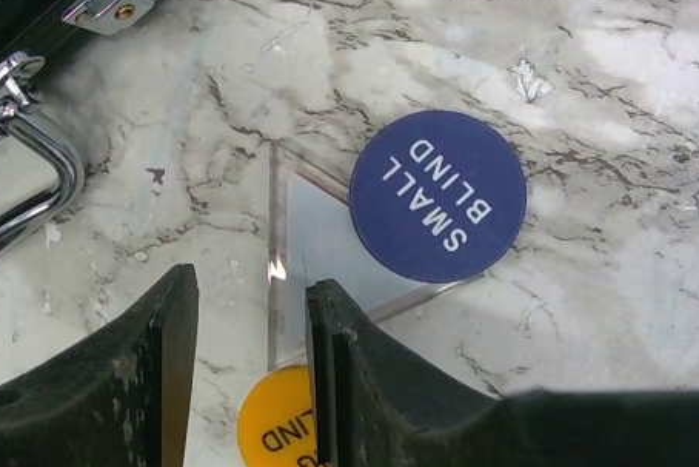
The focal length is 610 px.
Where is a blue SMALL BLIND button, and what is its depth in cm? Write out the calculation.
Pixel: (438, 181)
Endpoints: (350, 197), (525, 197)
Apparent span = 525 - 350 = 175 px
Physical span ~ 4.7 cm
Distance from the camera = focal length * physical span / apparent span = 610 * 4.7 / 175 = 16.4 cm
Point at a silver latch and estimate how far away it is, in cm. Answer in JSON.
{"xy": [120, 2], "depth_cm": 15.8}
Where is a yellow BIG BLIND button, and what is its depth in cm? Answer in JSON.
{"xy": [277, 443], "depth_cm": 19.4}
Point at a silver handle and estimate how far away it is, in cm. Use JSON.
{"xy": [0, 110], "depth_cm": 17.3}
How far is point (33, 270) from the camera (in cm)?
21.6
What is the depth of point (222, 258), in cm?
19.5
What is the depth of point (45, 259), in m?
0.214
